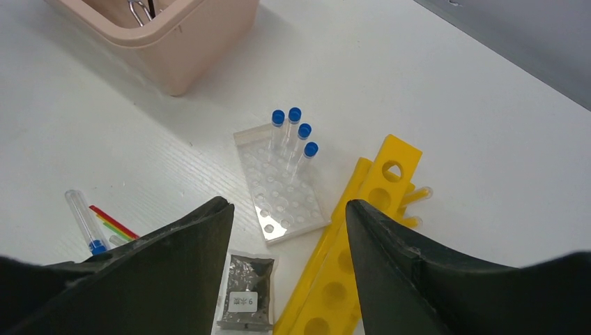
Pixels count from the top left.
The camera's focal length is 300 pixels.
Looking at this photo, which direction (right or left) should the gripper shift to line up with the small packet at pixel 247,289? left
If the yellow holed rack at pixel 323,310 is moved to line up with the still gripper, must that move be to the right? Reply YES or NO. NO
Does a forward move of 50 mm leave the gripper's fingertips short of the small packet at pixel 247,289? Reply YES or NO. NO
